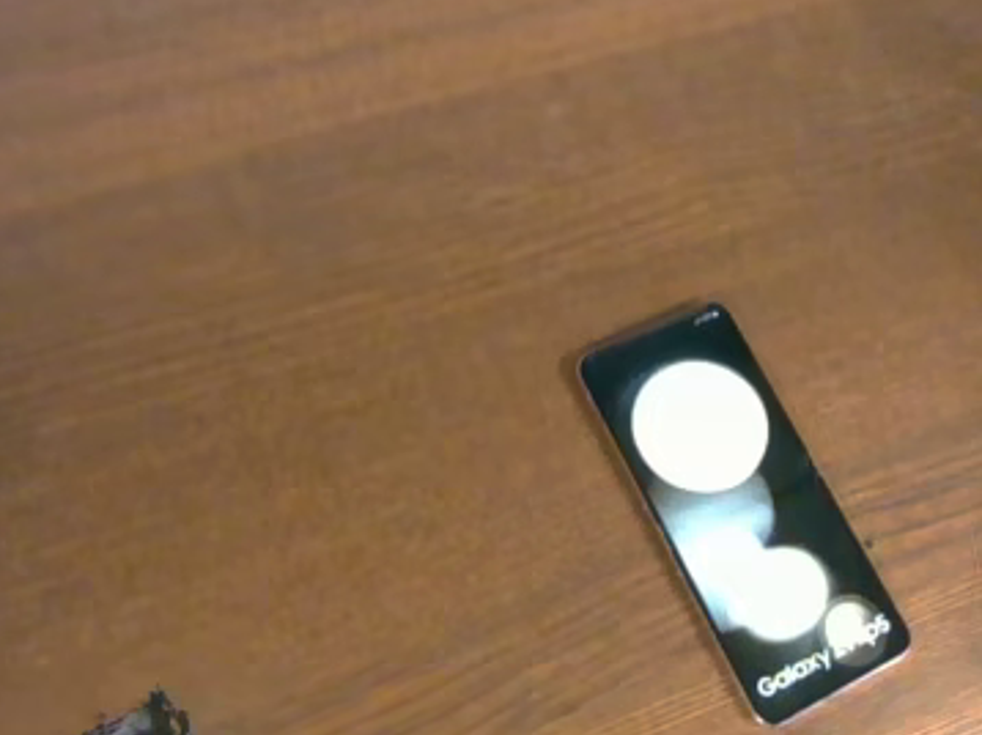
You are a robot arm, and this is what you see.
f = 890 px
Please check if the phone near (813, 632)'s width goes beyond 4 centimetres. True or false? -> True
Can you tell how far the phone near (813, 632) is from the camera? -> 34.7 centimetres
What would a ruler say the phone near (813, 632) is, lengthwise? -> 16.3 centimetres
